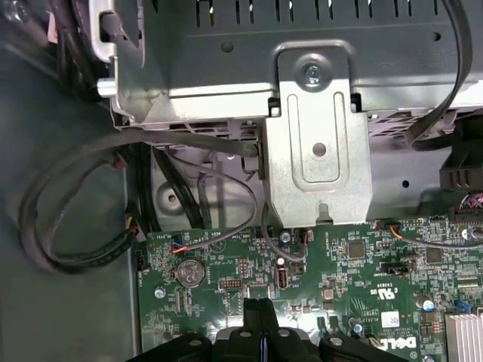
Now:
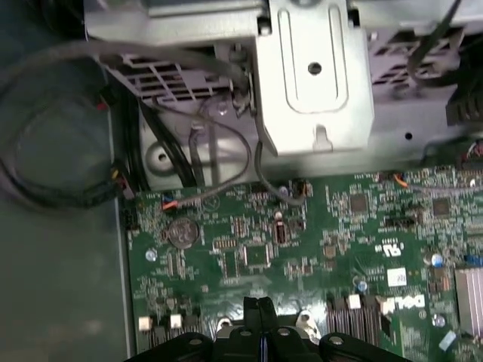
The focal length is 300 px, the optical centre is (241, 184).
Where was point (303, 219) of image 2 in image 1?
[304, 263]
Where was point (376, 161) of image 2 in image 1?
[374, 208]
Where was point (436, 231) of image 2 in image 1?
[429, 277]
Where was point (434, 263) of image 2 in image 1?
[425, 308]
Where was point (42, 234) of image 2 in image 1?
[67, 295]
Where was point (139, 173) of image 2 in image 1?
[149, 212]
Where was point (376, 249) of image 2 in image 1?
[372, 292]
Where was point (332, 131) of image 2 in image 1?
[333, 208]
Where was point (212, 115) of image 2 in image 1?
[220, 160]
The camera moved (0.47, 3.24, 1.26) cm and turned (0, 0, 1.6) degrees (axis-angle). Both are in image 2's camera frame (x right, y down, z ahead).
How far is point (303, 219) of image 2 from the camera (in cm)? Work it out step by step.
Match in image 1: (304, 263)
Lens distortion: small
With the camera's turn undone = (304, 263) rotated by (0, 0, -1.6) degrees = (306, 261)
Parallax in y = 261 - 219 = 42 px
Pixels from centre = 261 - 184 = 77 px
Depth = (focal length · move down - pixels from centre · move ahead) / parallax = (300 · 3.24 - 77 · 1.26) / 42 = (972 - 97.02) / 42 = 874.98 / 42 = 20.8 cm
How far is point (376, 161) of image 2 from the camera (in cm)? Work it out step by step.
Match in image 1: (374, 208)
Lens distortion: small
With the camera's turn undone = (374, 208) rotated by (0, 0, -1.6) degrees = (375, 204)
Parallax in y = 204 - 161 = 43 px
Pixels from centre = 204 - 184 = 20 px
Depth = (focal length · move down - pixels from centre · move ahead) / parallax = (300 · 3.24 - 20 · 1.26) / 43 = (972 - 25.2) / 43 = 946.8 / 43 = 22.0 cm
